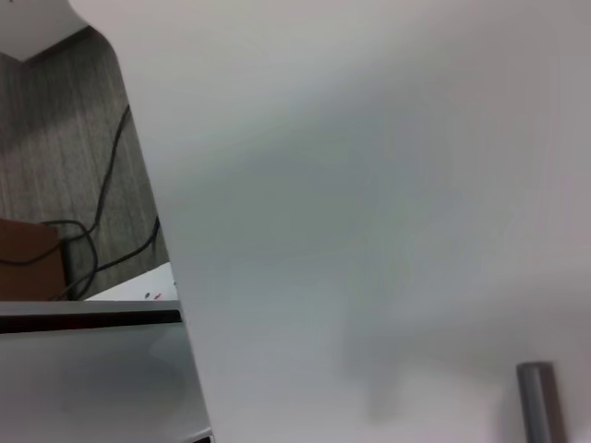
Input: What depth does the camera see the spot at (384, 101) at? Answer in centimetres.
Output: 23.4 cm
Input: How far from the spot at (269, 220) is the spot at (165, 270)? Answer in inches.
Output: 24.8 in
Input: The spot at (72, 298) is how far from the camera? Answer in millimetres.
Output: 1250 mm
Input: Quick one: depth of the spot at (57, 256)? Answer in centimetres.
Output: 123.9 cm
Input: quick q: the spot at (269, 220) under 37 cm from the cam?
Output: yes
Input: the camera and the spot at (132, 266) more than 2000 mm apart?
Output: no
